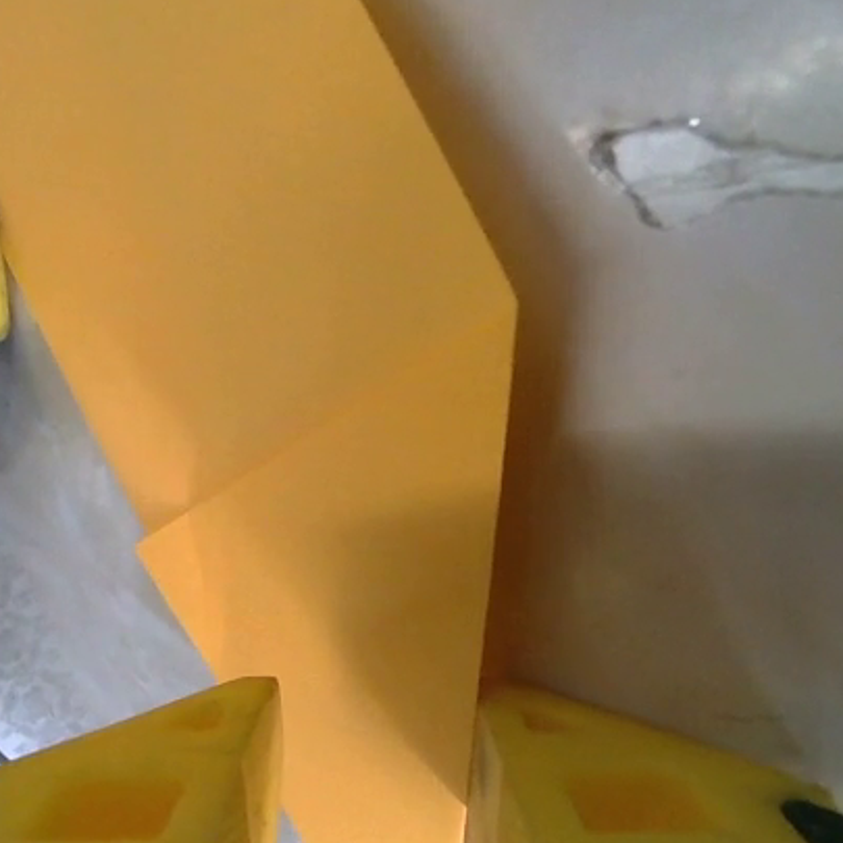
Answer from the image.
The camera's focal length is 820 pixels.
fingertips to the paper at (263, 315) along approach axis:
1.4 cm
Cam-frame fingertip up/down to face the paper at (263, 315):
up
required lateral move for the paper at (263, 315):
left
